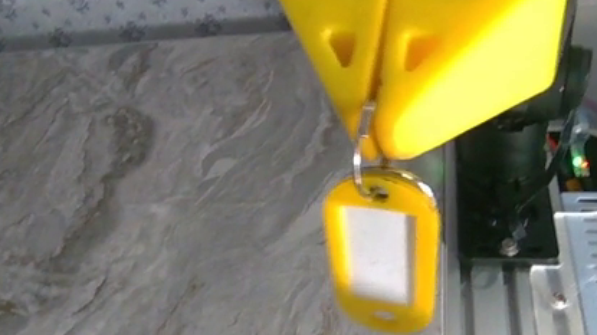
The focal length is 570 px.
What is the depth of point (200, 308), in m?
0.425
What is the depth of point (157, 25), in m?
0.778
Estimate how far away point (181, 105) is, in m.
0.601
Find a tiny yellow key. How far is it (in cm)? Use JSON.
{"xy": [380, 210], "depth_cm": 10.2}
